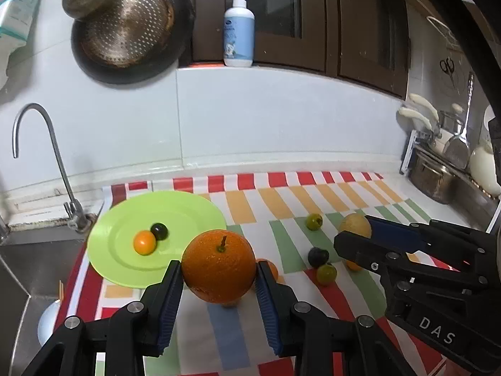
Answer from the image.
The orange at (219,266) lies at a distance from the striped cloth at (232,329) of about 157 mm.
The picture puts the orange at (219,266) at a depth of 97 mm.
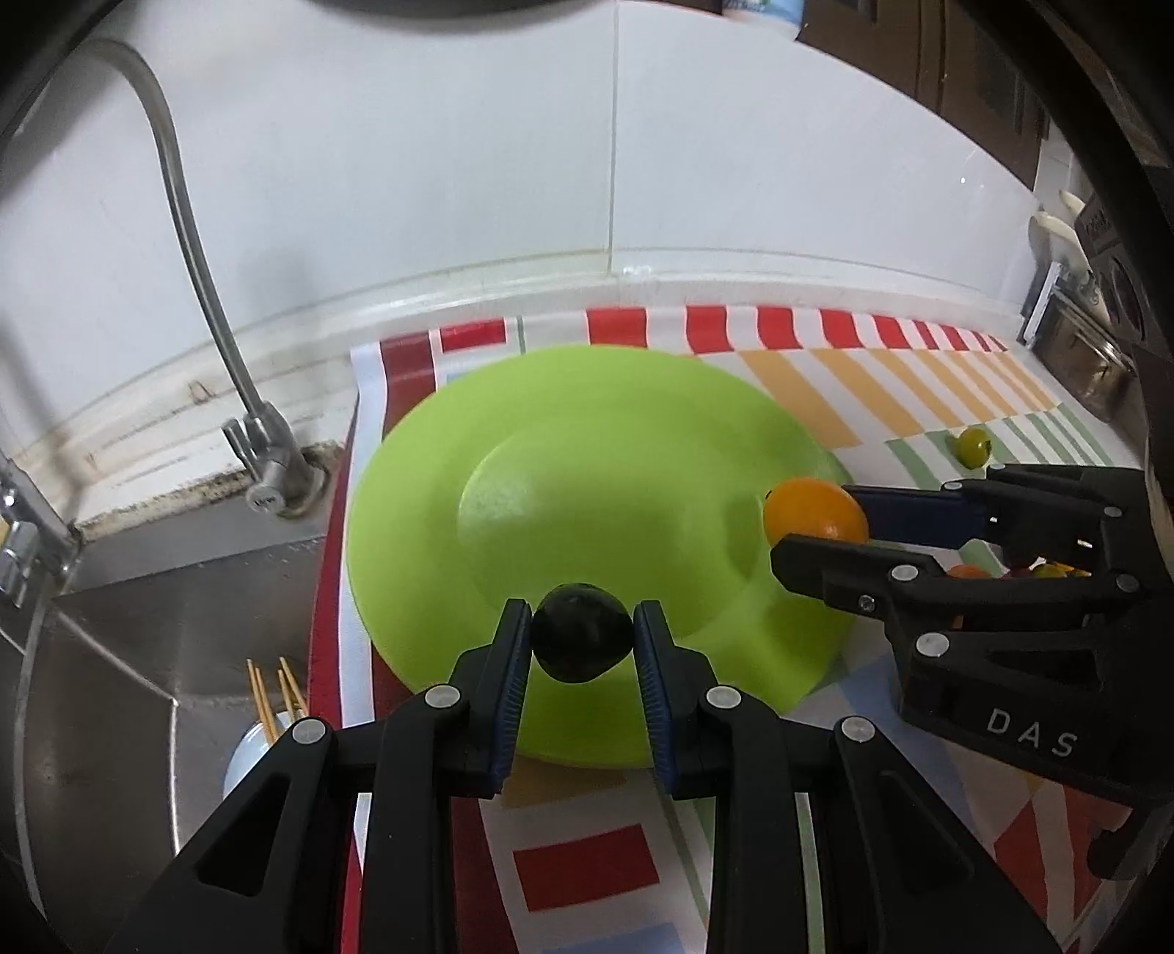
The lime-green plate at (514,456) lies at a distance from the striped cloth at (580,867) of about 175 mm.
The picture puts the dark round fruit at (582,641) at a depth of 110 mm.
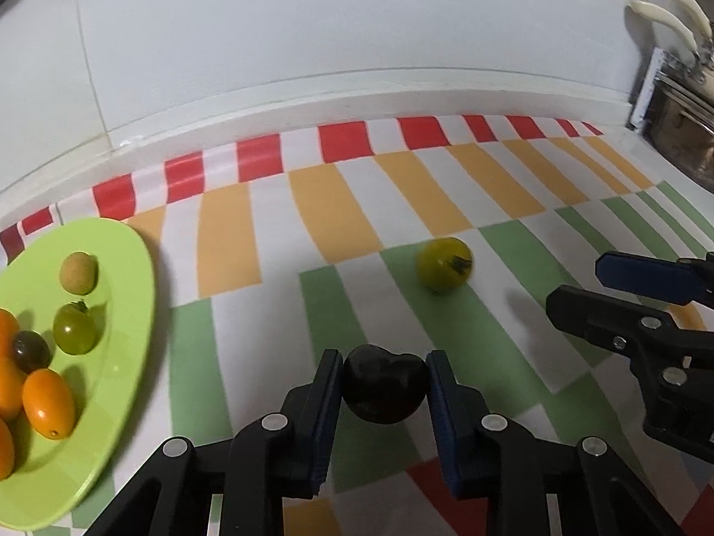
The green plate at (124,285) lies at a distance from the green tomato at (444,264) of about 177 mm.
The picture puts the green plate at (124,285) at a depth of 150 mm.
